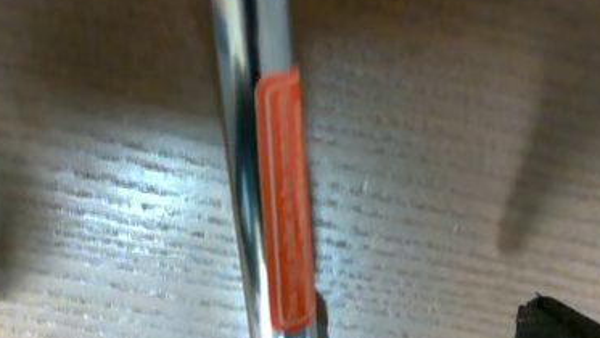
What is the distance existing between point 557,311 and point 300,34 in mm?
63

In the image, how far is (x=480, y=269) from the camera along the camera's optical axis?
0.111 meters

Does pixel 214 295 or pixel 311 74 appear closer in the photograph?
pixel 311 74

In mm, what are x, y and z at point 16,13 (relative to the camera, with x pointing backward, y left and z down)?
(-74, 43, -23)

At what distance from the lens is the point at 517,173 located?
0.098 metres

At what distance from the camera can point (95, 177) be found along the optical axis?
0.298 ft

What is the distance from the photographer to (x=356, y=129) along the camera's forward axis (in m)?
0.090

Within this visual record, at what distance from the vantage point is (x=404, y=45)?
8.3 cm

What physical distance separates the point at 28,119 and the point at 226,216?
3.8cm

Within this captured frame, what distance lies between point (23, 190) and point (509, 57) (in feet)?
0.284

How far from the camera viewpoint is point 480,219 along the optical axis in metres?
0.104

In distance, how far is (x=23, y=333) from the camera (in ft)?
0.361

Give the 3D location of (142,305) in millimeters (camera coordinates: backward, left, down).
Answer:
(-108, 33, 28)

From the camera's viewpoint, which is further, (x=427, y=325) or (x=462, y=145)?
(x=427, y=325)

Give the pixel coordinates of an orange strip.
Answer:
[277, 187]

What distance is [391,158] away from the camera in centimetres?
9.4

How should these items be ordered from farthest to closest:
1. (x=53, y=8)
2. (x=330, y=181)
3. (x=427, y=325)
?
1. (x=427, y=325)
2. (x=330, y=181)
3. (x=53, y=8)

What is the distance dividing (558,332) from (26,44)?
96 mm
